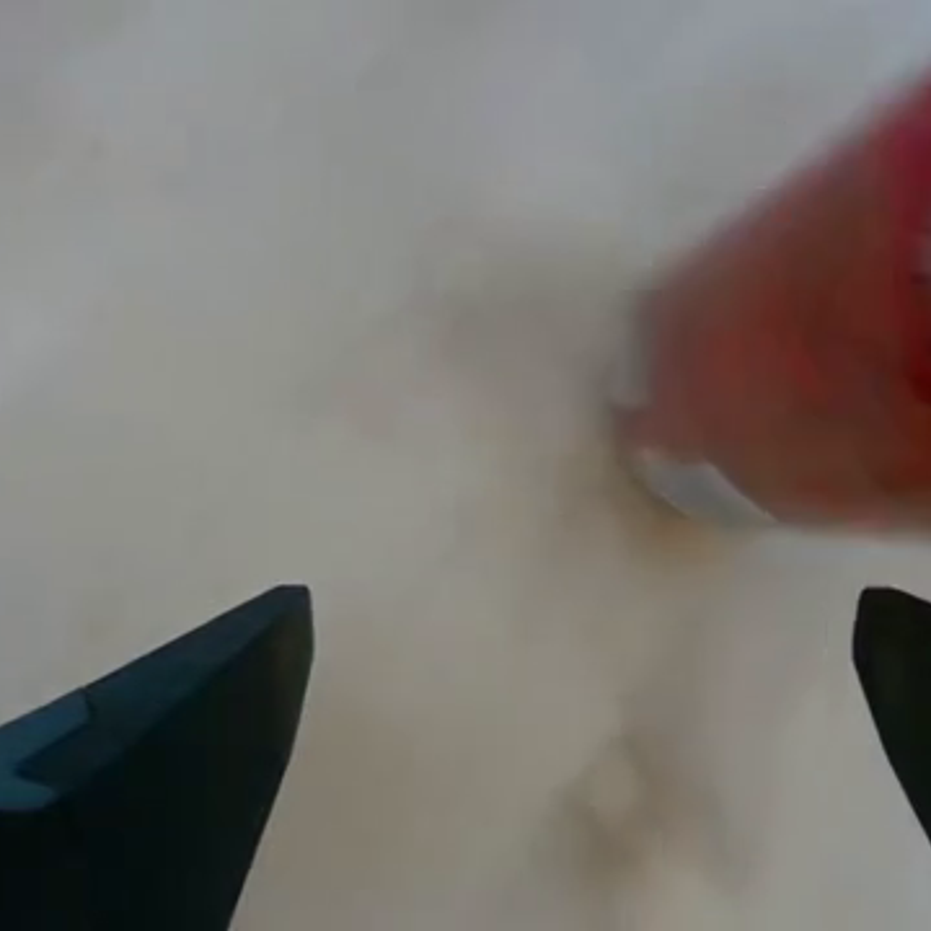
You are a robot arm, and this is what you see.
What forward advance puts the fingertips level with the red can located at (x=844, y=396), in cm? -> 0.7 centimeters
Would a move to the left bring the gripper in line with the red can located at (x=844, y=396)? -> No
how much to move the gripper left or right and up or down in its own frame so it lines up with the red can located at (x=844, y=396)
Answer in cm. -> Right: 3.3 centimeters, then up: 2.8 centimeters
